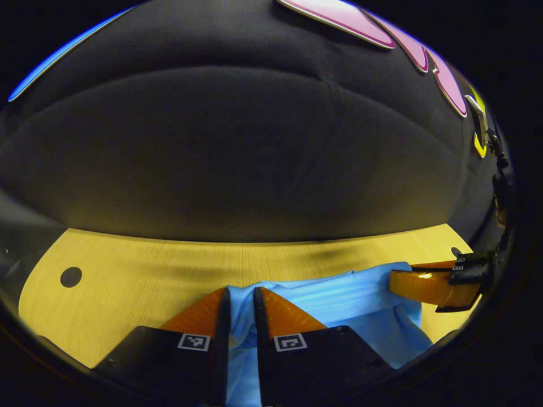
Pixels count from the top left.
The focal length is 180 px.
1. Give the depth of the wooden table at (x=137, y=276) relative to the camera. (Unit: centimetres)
18.2 cm.
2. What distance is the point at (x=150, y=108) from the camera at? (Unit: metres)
0.095 m.
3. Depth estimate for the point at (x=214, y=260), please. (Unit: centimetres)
24.2 cm.
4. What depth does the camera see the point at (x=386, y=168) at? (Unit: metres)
0.179 m.
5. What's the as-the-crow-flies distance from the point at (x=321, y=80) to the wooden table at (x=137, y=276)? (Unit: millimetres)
326 mm.
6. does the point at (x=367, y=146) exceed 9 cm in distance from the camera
Yes.
